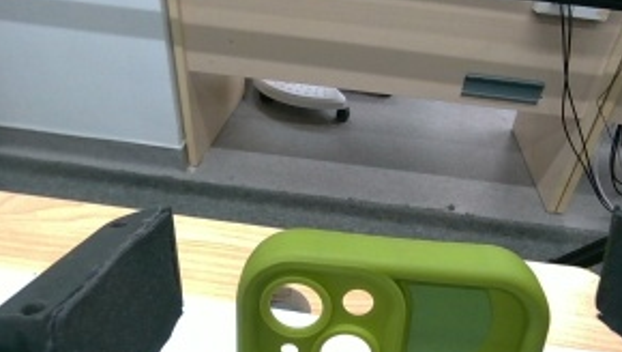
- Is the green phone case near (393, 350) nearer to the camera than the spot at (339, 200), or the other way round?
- Pretty sure it's the green phone case near (393, 350).
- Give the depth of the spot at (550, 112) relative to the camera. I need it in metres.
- Maybe 1.25 metres.
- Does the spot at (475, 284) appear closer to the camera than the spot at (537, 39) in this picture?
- Yes
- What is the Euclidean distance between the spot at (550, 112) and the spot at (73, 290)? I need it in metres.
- I'd say 1.39 metres.
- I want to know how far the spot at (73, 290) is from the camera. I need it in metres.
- 0.07 metres.
